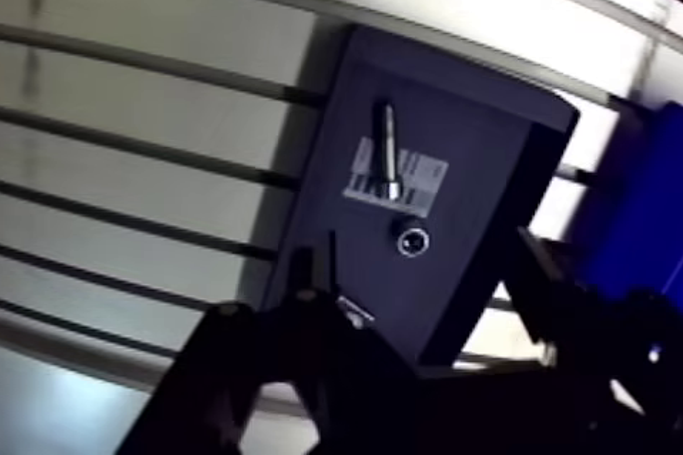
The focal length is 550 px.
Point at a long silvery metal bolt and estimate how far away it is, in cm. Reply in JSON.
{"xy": [391, 187], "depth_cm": 28.6}
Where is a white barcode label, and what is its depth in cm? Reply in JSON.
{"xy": [421, 169], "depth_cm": 29.7}
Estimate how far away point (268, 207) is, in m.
0.314
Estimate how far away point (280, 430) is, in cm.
38.4
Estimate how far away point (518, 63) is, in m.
0.286
